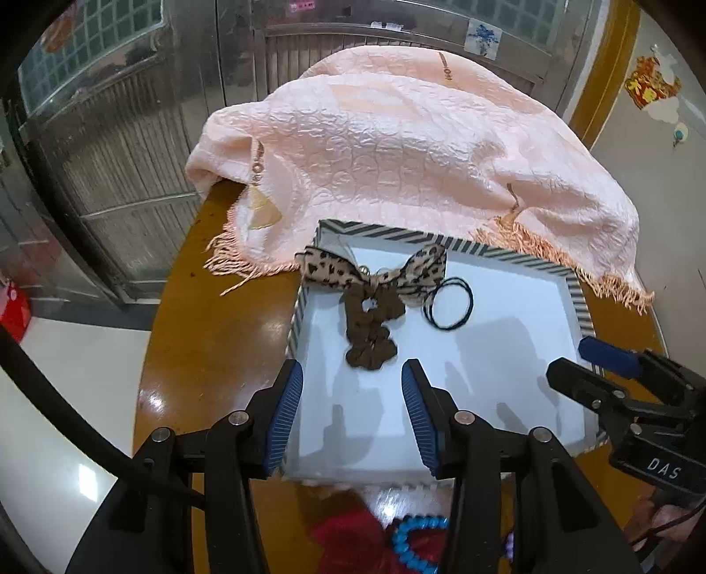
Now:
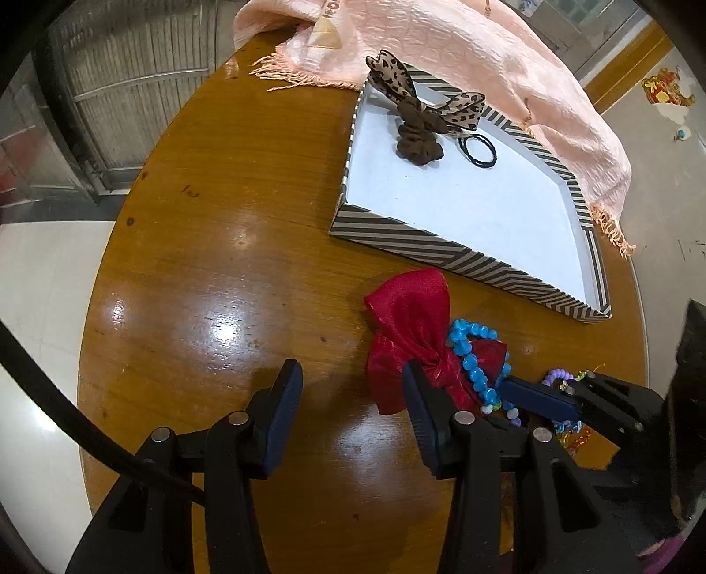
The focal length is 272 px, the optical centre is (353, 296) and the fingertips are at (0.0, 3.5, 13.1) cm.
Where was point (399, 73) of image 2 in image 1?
[336, 261]
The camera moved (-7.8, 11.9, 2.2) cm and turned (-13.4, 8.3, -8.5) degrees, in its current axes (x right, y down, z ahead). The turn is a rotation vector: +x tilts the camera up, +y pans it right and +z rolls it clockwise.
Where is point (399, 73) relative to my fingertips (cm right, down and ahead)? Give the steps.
In image 1: (336, 261)
Lens distortion: too large to triangulate
Depth ≈ 18.0 cm
Right of the camera ≈ 4.2 cm
Down from the camera ≈ -20.1 cm
Offset = (right, down, depth) − fingertips = (4.2, -20.1, 18.0) − (0.0, 3.5, 13.1) = (4.2, -23.6, 4.9) cm
Is that point where the fingertips would close? no
